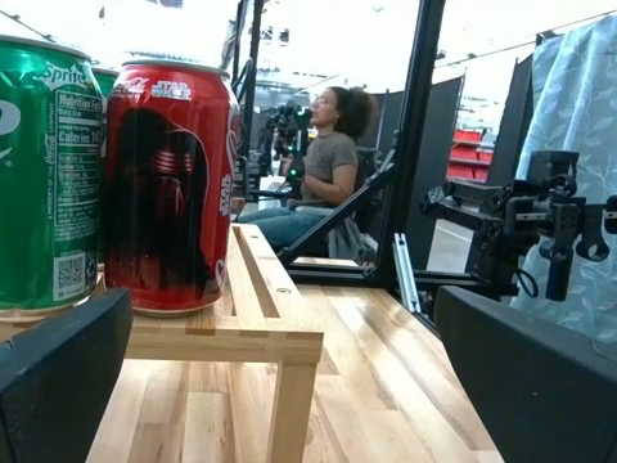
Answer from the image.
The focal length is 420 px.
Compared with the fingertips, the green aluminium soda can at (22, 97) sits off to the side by 101 millimeters left.
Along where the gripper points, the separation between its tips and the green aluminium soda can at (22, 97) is 76 millimeters.
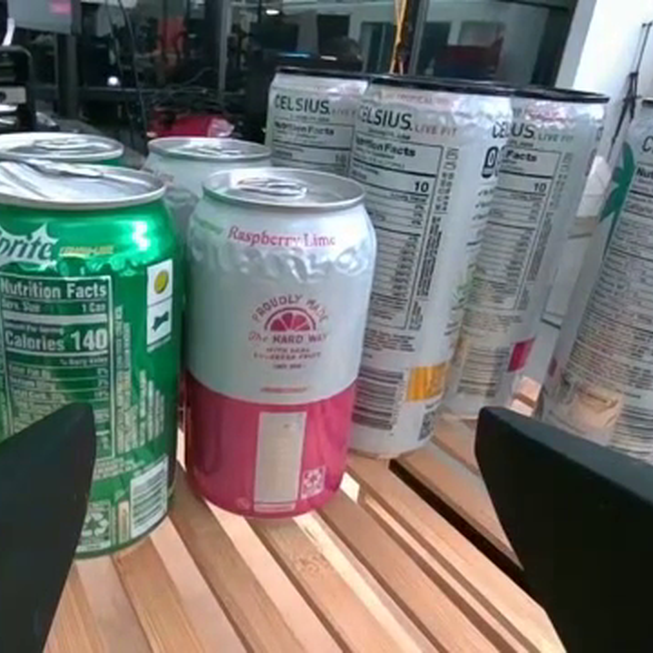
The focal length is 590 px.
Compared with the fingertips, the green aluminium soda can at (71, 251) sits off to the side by 55 millimeters left.
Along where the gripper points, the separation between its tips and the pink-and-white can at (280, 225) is 77 millimeters.
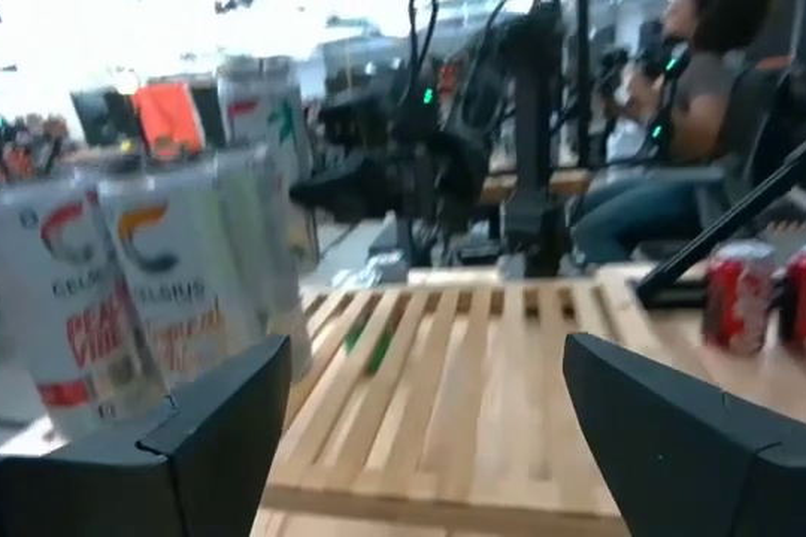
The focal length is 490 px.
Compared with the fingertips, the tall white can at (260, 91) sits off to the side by 114 millimeters left.
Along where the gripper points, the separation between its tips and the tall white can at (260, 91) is 317 millimeters.
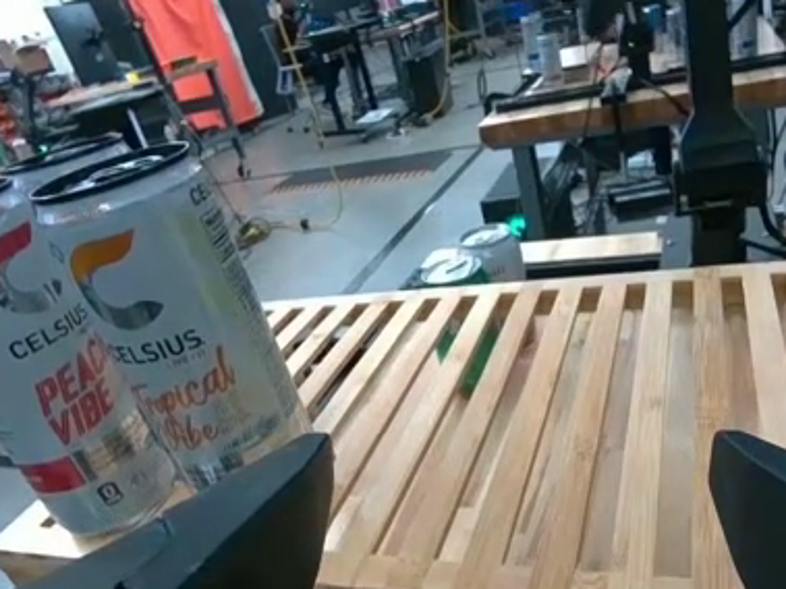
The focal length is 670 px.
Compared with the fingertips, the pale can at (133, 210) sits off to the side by 118 millimeters left.
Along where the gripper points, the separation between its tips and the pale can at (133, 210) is 121 millimeters.
